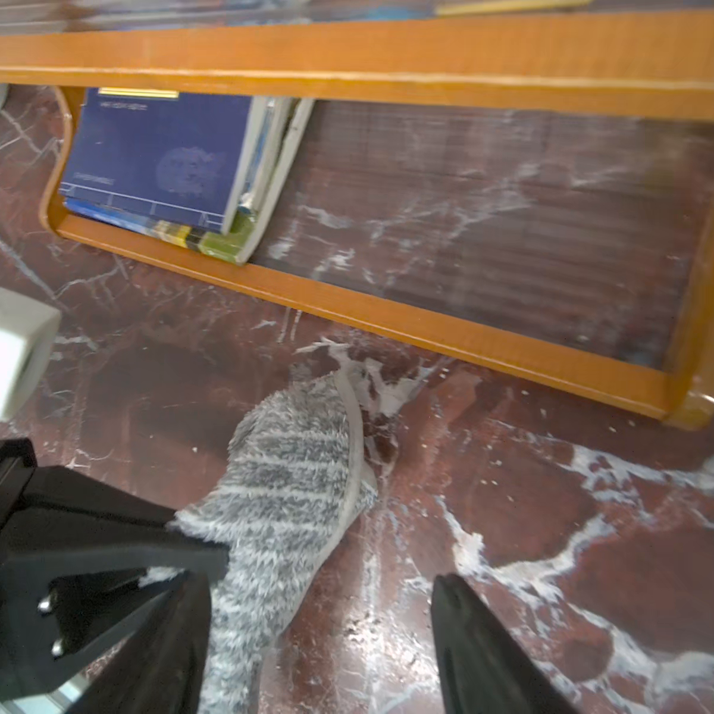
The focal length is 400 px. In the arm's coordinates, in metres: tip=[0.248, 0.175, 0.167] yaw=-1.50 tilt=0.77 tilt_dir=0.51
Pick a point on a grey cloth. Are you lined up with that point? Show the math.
Grey cloth: at (289, 497)
Where the gripper would land, going straight down: (423, 508)
Offset right in the picture ≈ -0.042 m
Offset up in the picture ≈ 0.012 m
Picture right, in the arm's axes = (cos(yaw), sin(yaw)) = (cos(-1.50), sin(-1.50)) = (0.071, -0.997)
Picture up, in the arm's axes = (-sin(yaw), cos(yaw)) = (0.997, 0.071)
Move = offset right * picture right + offset up * picture up = -0.042 * (0.071, -0.997) + 0.012 * (0.997, 0.071) = (0.009, 0.043) m
Target = tip + move = (0.248, 0.175) + (0.009, 0.043) = (0.257, 0.218) m
Distance to move = sqrt(0.009^2 + 0.043^2) = 0.044 m
Lined up (within 0.02 m)? 0.044 >= 0.02, so no
